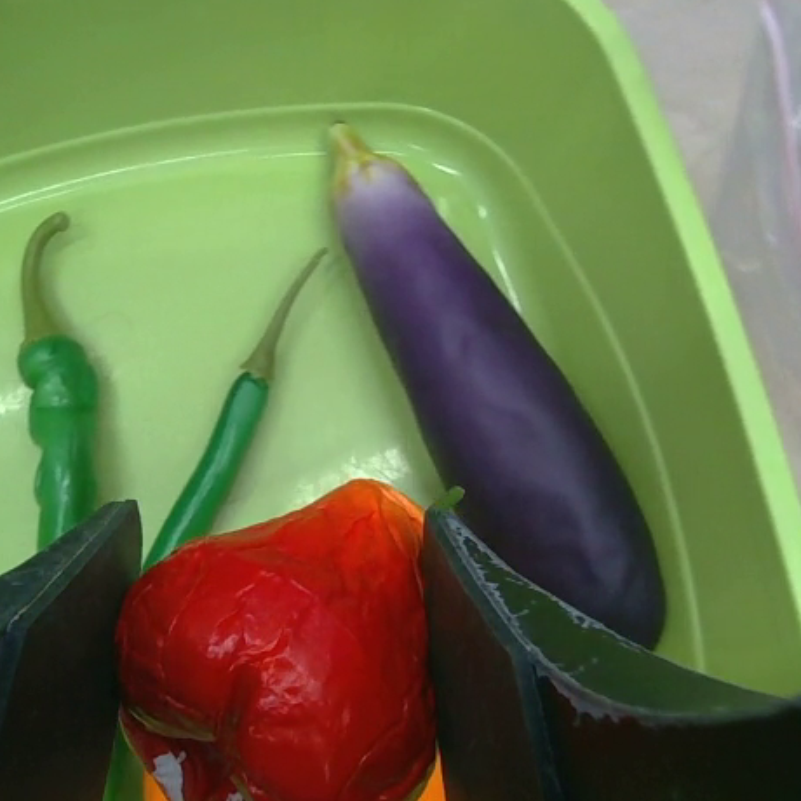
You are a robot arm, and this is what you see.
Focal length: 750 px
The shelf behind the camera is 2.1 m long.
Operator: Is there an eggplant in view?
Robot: Yes, there is.
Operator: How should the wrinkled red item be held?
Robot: Gently, without squeezing hard.
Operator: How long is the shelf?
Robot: The shelf is 2.1 m long.
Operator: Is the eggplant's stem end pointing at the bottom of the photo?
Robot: No, it points toward the top.
